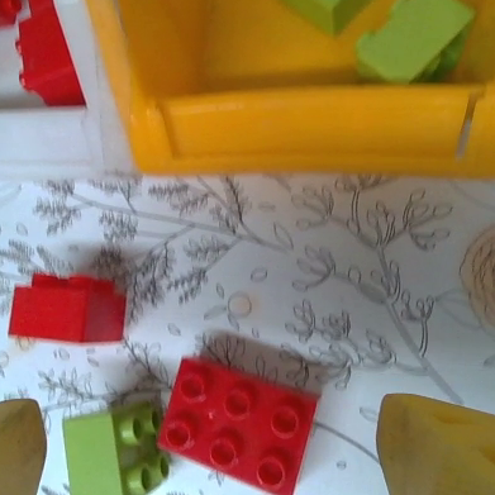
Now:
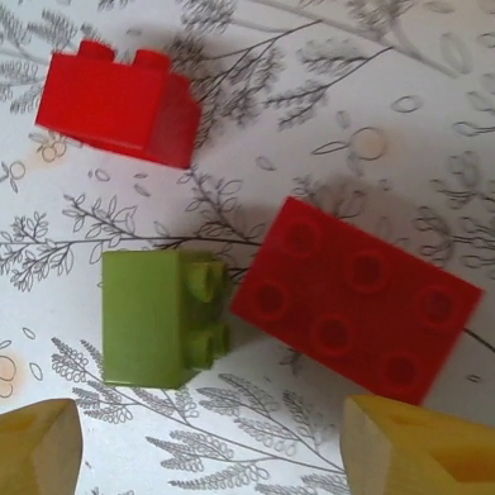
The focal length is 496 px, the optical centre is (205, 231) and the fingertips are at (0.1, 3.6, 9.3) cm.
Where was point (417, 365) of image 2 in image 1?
[281, 466]
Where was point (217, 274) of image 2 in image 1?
[143, 420]
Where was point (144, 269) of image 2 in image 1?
[90, 428]
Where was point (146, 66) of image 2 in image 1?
[75, 288]
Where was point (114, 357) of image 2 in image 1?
out of view
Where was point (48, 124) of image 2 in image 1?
[17, 333]
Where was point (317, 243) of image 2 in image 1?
[202, 389]
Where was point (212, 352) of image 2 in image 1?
[146, 479]
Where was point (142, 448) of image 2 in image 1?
out of view
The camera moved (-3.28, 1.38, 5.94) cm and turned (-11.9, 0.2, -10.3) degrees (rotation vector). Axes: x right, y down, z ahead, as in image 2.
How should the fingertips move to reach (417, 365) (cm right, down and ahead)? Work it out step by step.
Same point in image 1: (281, 466)
Lens distortion: small
With the camera's turn undone = (281, 466) rotated by (11.9, -0.2, 10.3) degrees = (243, 359)
Disparity in x = 243 - 417 = -174 px
Pixels from centre = 243 - 205 = 38 px
Depth = (focal length * move right - pixels from centre * move ahead) / disparity = (496 * (-3.28) - 38 * 5.94) / (-174) = (-1626.88 - 225.72) / (-174) = -1852.6 / (-174) = 10.6 cm
Right of the camera = (x - centre x) * depth / focal length = (417 - 205) * 10.6 / 496 = 4.5 cm
Down from the camera = (y - centre y) * depth / focal length = (365 - 231) * 10.6 / 496 = 2.9 cm
Offset = (right, down, depth) - fingertips = (4.5, 2.9, 10.6) - (0.1, 3.6, 9.3) = (4.4, -0.7, 1.3) cm
Between the fingers? maybe
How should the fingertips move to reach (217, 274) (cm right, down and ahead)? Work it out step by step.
Same point in image 1: (143, 420)
Lens distortion: small
With the camera's turn undone = (143, 420) rotated by (11.9, -0.2, 10.3) degrees = (122, 297)
Disparity in x = 122 - 217 = -95 px
Pixels from centre = 122 - 205 = -83 px
Depth = (focal length * move right - pixels from centre * move ahead) / disparity = (496 * (-3.28) - (-83) * 5.94) / (-95) = (-1626.88 - (-493.02)) / (-95) = -1133.86 / (-95) = 11.9 cm
Right of the camera = (x - centre x) * depth / focal length = (217 - 205) * 11.9 / 496 = 0.3 cm
Down from the camera = (y - centre y) * depth / focal length = (274 - 231) * 11.9 / 496 = 1.0 cm
Offset = (right, down, depth) - fingertips = (0.3, 1.0, 11.9) - (0.1, 3.6, 9.3) = (0.2, -2.6, 2.6) cm
Between the fingers? no
